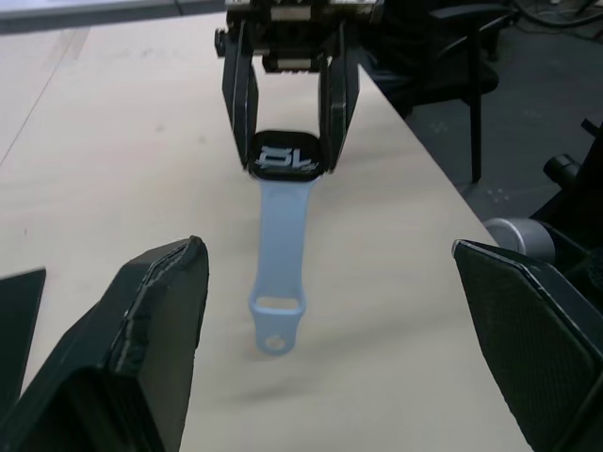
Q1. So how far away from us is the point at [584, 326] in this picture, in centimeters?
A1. I'd say 6.0 centimeters.

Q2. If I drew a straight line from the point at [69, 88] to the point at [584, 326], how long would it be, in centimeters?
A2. They're about 55.4 centimeters apart.

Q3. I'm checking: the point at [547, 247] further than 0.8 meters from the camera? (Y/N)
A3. N

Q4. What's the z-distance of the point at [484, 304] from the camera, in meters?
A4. Maybe 0.086 meters.

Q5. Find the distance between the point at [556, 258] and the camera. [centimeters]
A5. I'd say 38.3 centimeters.

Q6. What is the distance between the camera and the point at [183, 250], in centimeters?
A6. 8.8 centimeters, roughly.

